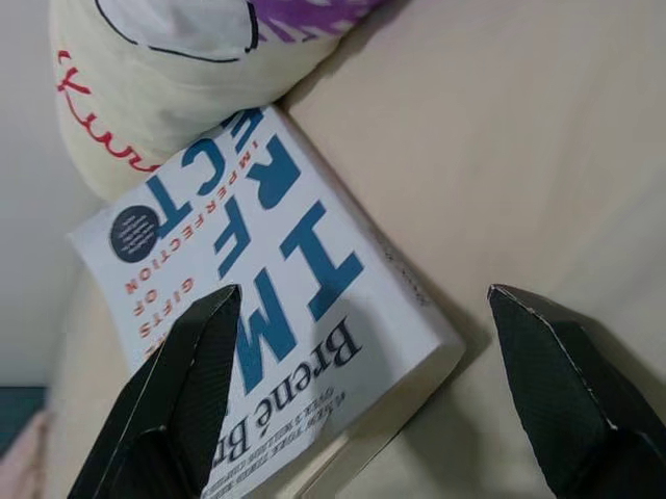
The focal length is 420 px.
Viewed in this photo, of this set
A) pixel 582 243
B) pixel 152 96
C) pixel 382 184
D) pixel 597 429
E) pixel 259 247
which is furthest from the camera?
pixel 152 96

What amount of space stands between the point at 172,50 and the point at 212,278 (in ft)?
0.328

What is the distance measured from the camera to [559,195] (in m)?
0.098

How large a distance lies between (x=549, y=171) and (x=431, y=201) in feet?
0.110

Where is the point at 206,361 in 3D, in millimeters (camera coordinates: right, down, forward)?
(-24, 23, 82)

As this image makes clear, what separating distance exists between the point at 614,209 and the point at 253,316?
12.0cm

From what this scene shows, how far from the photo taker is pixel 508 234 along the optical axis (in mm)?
105

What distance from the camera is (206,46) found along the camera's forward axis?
17.3 cm

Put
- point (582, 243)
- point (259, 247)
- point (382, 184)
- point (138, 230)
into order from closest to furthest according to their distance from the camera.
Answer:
point (582, 243)
point (382, 184)
point (259, 247)
point (138, 230)

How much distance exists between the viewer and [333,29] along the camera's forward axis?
169 millimetres

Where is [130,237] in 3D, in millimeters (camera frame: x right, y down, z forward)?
(-123, -3, 256)

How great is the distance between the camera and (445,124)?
127 mm

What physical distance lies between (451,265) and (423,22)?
87 mm

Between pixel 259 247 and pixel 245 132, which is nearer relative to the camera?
pixel 259 247

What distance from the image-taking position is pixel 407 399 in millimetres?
111

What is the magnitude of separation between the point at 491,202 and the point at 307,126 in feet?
0.353

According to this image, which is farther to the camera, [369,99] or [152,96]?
[152,96]

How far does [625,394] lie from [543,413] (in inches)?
0.68

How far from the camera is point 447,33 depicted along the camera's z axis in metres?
0.134

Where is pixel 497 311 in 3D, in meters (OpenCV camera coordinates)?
(0.040, 0.017, 0.103)

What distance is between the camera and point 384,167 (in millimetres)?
143

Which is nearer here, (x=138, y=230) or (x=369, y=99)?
(x=369, y=99)

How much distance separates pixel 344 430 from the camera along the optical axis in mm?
111
